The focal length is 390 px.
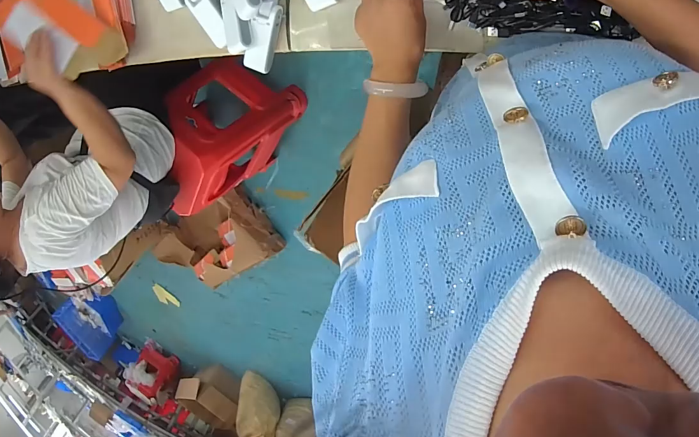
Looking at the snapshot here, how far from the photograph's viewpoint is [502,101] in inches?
9.40

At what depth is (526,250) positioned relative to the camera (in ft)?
0.64

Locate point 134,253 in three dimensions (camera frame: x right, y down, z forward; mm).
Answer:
(-1134, 220, 1843)

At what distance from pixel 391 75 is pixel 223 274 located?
164.8 centimetres

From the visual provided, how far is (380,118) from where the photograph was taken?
1.329ft

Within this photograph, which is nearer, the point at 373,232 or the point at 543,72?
the point at 543,72

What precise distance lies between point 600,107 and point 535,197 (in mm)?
68

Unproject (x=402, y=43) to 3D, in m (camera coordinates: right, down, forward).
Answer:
(0.052, -0.181, 0.377)

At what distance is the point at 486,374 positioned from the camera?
0.566ft

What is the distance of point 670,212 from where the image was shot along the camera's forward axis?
0.15 metres

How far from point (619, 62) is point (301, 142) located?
55.20 inches

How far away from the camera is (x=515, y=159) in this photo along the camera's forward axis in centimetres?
20.3

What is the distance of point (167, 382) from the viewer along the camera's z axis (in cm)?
298.2

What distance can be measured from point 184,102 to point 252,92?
0.873 feet

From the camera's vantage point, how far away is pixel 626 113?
0.541 ft

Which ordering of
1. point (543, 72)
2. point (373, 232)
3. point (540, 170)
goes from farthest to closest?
point (373, 232), point (543, 72), point (540, 170)

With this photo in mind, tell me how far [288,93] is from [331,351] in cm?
121.9

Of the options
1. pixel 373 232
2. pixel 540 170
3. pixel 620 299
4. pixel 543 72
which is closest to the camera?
pixel 620 299

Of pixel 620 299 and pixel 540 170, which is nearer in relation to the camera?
pixel 620 299

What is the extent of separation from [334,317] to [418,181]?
11.5 centimetres

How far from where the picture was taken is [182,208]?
113.4 cm

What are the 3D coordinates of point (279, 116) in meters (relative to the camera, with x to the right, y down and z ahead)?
(-0.249, -0.342, 1.314)
